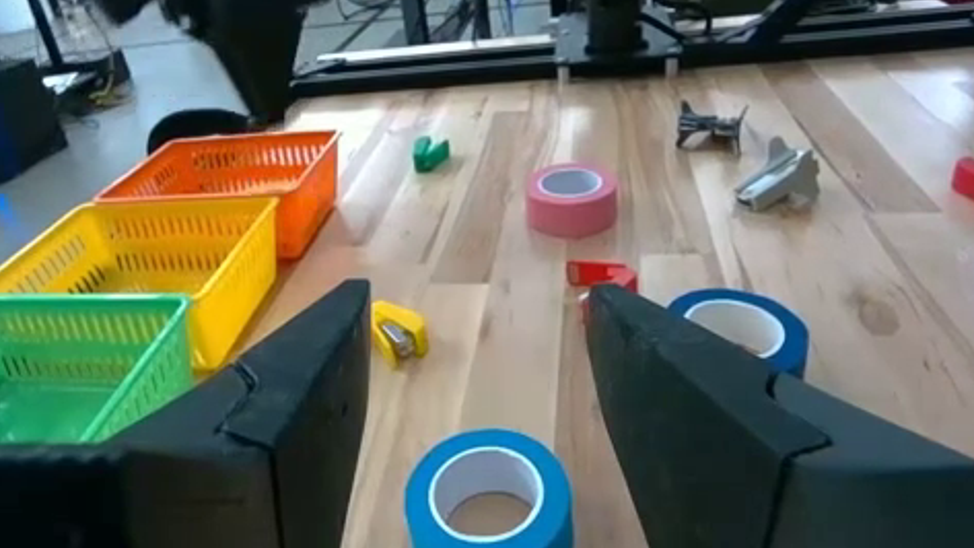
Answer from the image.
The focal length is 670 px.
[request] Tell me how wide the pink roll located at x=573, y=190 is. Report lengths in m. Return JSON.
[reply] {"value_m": 0.058}
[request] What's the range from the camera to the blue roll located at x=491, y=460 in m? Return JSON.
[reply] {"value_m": 0.262}
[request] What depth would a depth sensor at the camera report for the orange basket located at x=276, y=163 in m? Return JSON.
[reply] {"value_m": 0.537}
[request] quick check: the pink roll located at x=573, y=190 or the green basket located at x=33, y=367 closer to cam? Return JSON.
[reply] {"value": "green basket"}
